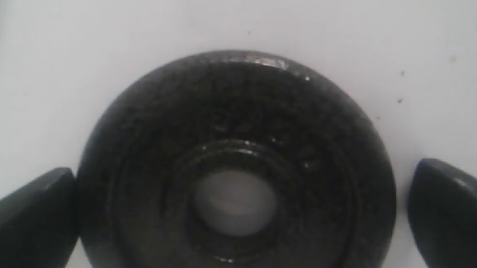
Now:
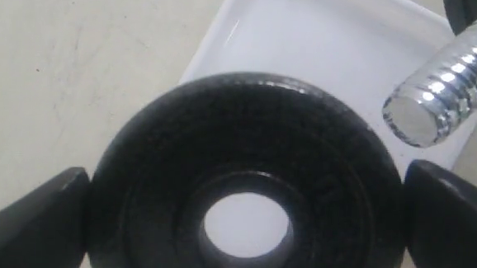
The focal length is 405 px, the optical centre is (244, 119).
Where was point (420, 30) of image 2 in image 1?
out of view
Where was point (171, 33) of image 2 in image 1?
out of view
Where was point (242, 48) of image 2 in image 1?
out of view
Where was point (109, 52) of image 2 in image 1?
out of view
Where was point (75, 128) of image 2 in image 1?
out of view
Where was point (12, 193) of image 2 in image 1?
out of view
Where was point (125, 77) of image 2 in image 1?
out of view
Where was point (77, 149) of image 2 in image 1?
out of view
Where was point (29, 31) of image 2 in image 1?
out of view
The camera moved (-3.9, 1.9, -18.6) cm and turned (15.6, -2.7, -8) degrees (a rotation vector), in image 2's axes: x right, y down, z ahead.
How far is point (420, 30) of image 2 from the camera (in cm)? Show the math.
Match in image 1: out of view, so can't triangulate
Depth ≈ 31.0 cm
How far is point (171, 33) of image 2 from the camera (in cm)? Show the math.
Match in image 1: out of view, so can't triangulate
Depth ≈ 33.0 cm
